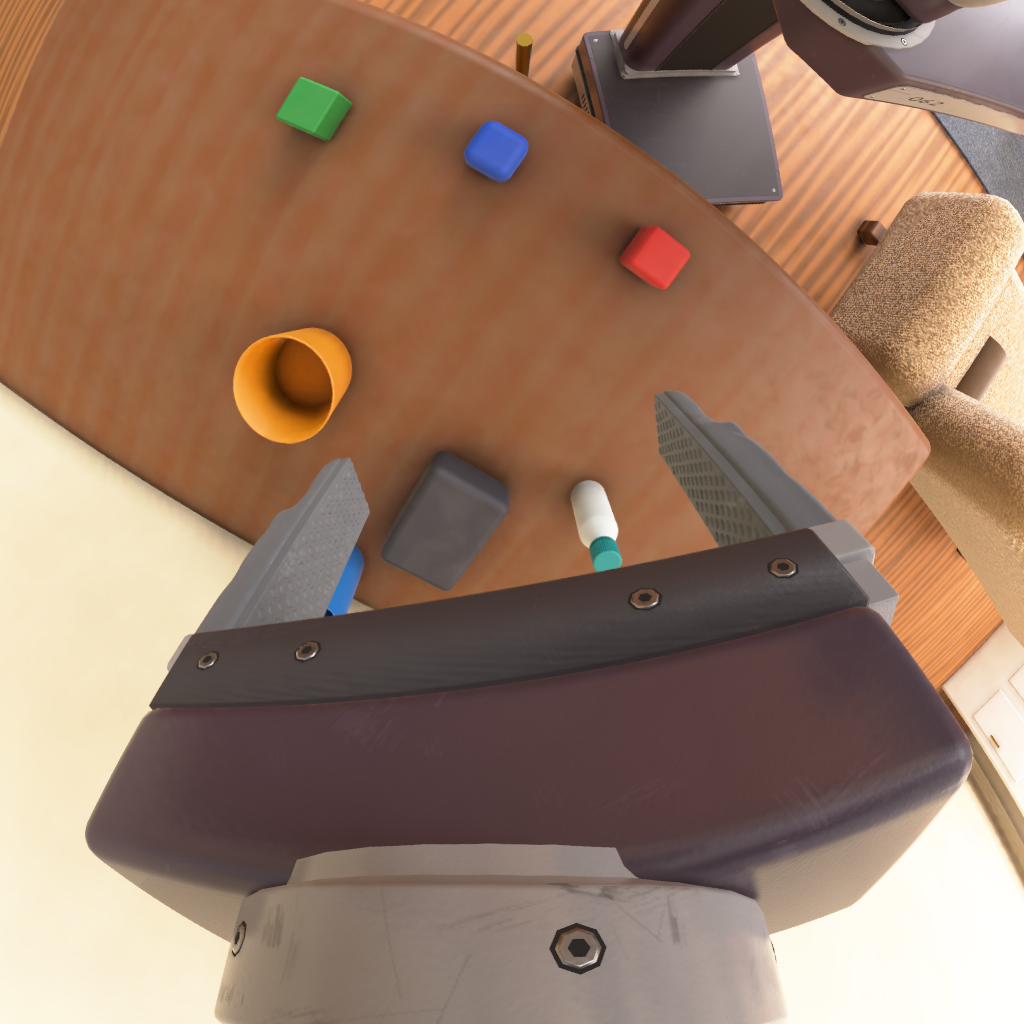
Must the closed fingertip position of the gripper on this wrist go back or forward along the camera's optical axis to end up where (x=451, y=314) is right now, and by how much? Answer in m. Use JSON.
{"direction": "forward", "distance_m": 0.285}

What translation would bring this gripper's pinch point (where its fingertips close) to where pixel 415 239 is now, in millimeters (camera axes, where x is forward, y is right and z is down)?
(248, -87, -233)

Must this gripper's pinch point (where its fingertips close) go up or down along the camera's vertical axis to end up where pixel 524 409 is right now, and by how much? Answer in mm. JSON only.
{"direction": "up", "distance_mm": 83}

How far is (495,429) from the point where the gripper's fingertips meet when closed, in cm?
34.9

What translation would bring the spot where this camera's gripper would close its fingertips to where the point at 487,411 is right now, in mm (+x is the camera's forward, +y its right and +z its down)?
(333, -22, -81)

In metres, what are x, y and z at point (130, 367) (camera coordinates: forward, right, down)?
(0.476, -0.445, -0.169)

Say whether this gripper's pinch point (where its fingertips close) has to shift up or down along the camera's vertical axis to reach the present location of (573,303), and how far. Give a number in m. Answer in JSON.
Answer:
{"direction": "up", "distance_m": 0.178}

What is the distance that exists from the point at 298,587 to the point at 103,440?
617 millimetres

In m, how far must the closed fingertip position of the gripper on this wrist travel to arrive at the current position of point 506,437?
0.352

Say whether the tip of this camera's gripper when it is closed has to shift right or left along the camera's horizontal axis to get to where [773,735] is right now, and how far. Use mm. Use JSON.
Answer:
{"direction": "right", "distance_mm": 29}

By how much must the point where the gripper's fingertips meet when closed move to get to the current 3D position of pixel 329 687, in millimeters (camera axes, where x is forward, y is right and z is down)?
(-119, -22, 45)

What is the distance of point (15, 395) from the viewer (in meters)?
0.477

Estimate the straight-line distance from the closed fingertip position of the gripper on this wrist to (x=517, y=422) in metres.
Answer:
0.347

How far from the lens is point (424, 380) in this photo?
0.501 metres

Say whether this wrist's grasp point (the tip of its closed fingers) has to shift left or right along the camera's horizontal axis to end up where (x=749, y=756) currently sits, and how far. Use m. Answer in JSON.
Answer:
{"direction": "right", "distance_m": 0.026}

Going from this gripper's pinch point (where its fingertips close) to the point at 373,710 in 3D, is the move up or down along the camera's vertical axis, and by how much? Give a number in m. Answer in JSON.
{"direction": "down", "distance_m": 0.045}

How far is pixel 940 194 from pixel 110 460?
1.579 meters

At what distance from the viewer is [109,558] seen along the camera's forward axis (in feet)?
1.444

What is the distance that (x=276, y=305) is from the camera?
0.457 m

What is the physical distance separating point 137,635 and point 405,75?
0.587 metres
